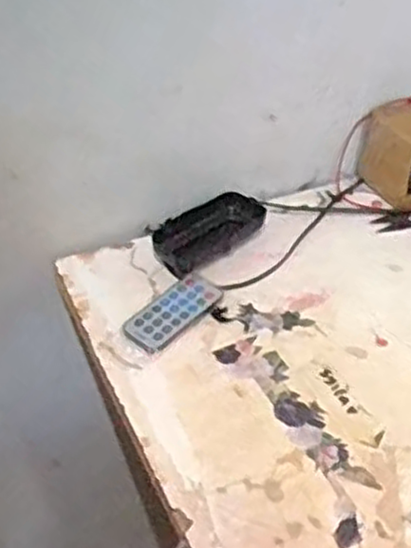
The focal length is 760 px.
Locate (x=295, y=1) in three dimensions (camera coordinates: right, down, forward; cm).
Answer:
(7.4, -22.4, 61.3)

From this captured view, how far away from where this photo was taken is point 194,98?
63.2 centimetres

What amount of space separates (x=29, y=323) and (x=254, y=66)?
311 mm

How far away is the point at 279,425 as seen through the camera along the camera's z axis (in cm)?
53.3

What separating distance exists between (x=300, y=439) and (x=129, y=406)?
0.406 feet

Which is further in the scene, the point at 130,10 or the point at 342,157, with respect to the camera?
the point at 342,157

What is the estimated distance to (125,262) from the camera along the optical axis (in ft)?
2.143

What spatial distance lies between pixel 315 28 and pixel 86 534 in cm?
65.0

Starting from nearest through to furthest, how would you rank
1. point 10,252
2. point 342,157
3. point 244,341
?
point 244,341 < point 10,252 < point 342,157

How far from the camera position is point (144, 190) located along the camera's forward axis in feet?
2.201

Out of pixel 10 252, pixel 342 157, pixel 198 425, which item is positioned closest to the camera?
pixel 198 425

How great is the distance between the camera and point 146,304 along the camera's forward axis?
0.626m

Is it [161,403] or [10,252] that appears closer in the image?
[161,403]

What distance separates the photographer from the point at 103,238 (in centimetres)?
68.7

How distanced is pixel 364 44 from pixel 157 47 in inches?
7.80

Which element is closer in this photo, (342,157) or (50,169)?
(50,169)

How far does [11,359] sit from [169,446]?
0.257 metres

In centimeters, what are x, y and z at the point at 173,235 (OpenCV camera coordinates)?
(-2.8, -3.4, 66.3)

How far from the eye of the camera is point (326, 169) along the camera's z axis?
0.737m

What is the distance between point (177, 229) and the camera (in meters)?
0.668

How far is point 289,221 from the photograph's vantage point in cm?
69.5

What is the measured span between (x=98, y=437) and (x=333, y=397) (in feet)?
1.270

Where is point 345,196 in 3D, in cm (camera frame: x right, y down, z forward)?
(13.4, -7.5, 72.7)
